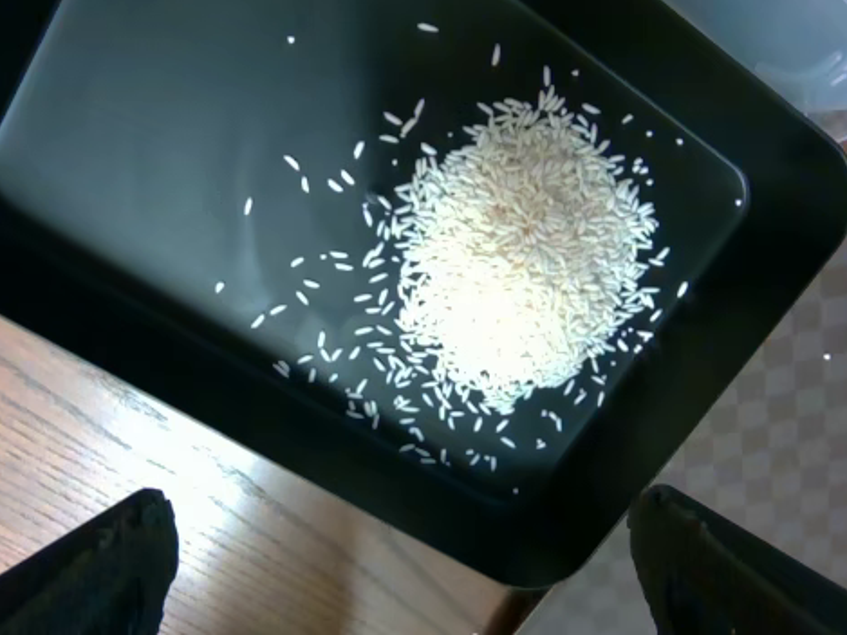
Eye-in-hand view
Question: lateral delta fingertips to the black tray located at (67, 217)
Reply in plain English.
Answer: For the black tray located at (67, 217): 120 mm to the left.

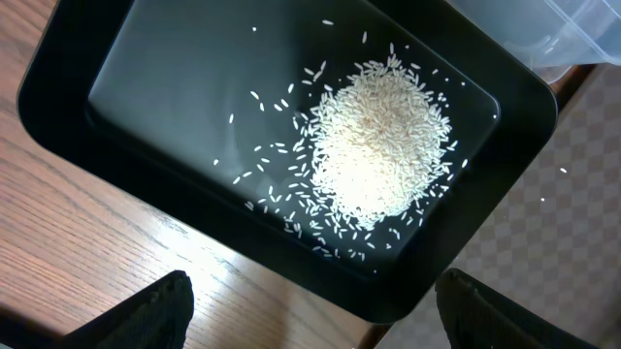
Question: lateral delta fingertips to the black tray located at (128, 114)
Reply in plain English.
Answer: For the black tray located at (128, 114): 123 mm to the left.

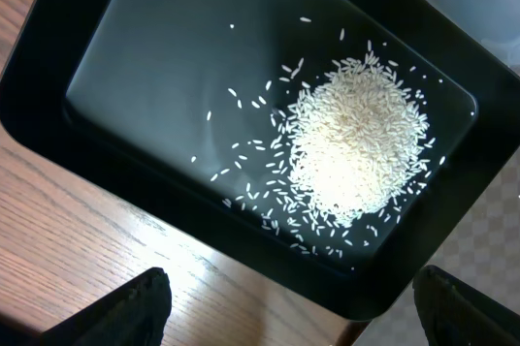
Question: lateral delta fingertips to the black tray located at (157, 68)
Reply in plain English.
Answer: For the black tray located at (157, 68): 86 mm to the left.

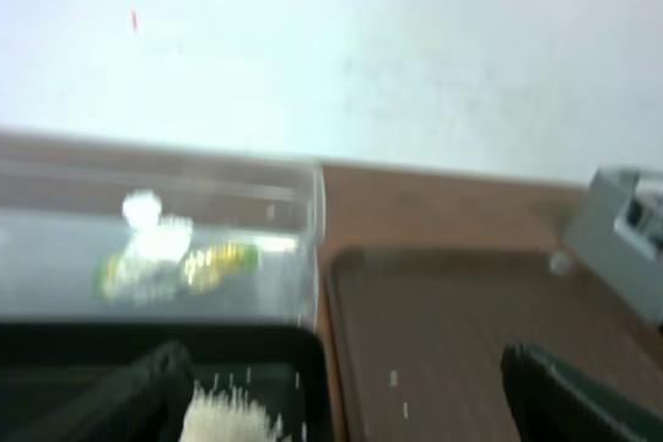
Question: lateral delta fingertips to the black tray located at (25, 366)
Reply in plain English.
Answer: For the black tray located at (25, 366): 208 mm to the left.

